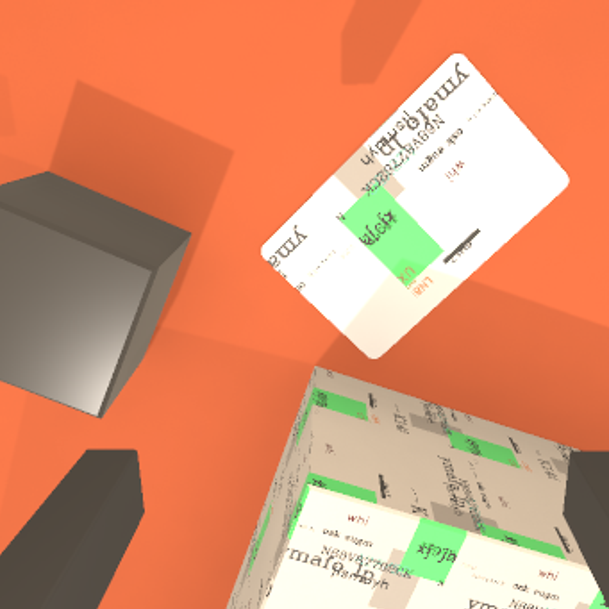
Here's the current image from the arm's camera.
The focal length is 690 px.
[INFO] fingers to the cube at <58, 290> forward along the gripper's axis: 3 in
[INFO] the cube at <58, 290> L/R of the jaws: Left
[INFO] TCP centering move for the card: Right 1 in, then up 1 in
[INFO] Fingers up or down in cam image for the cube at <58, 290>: Up
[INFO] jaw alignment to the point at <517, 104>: Right 2 in, then up 2 in
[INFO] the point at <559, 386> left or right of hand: Right
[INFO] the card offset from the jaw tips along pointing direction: 5 in
